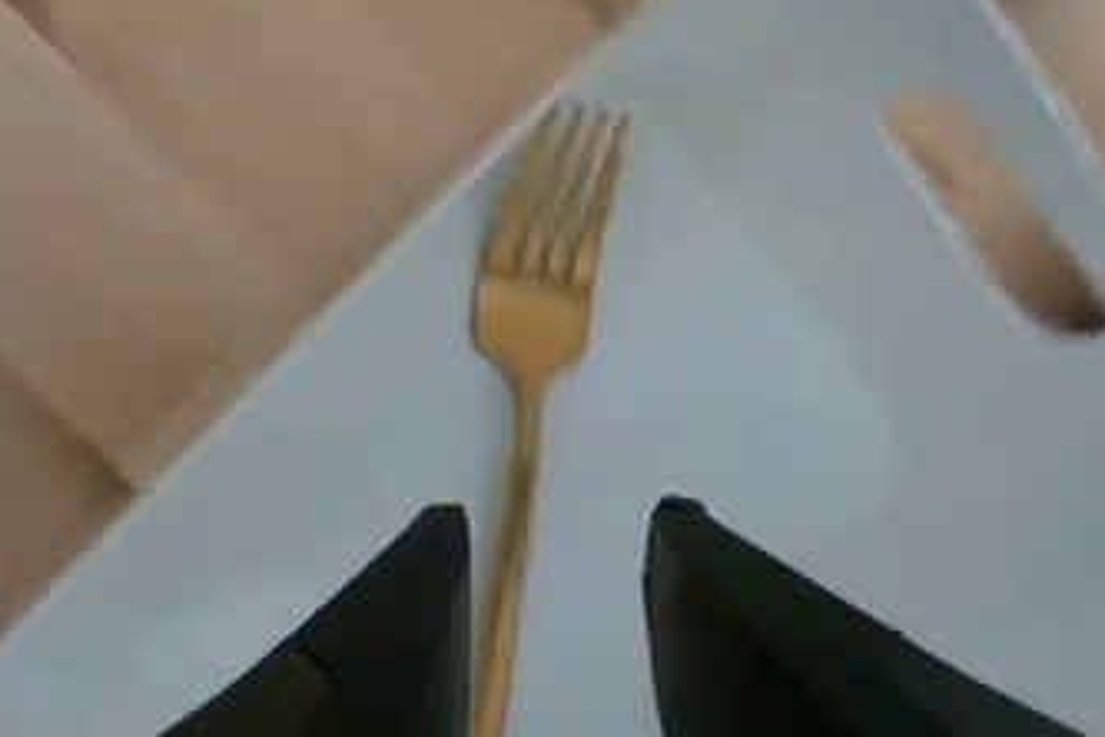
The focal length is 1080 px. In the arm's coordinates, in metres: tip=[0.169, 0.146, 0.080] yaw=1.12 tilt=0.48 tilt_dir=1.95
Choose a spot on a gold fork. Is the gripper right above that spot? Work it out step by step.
Gold fork: pixel (535, 353)
Where the gripper would land: (349, 451)
Gap right in the image ~ 0.037 m
Gap up in the image ~ 0.018 m
Image right, in the arm's axes = (cos(yaw), sin(yaw)) = (cos(1.12), sin(1.12)) = (0.436, 0.900)
Image up, in the arm's axes = (-sin(yaw), cos(yaw)) = (-0.900, 0.436)
Move = gap right * image right + gap up * image up = 0.037 * (0.436, 0.900) + 0.018 * (-0.900, 0.436) = (0.000, 0.041) m
New position = tip + move = (0.169, 0.146) + (0.000, 0.041) = (0.169, 0.187) m
Distance to move = sqrt(0.000**2 + 0.041**2) = 0.041 m
Lined up (within 0.02 m)? 0.041 >= 0.02, so no
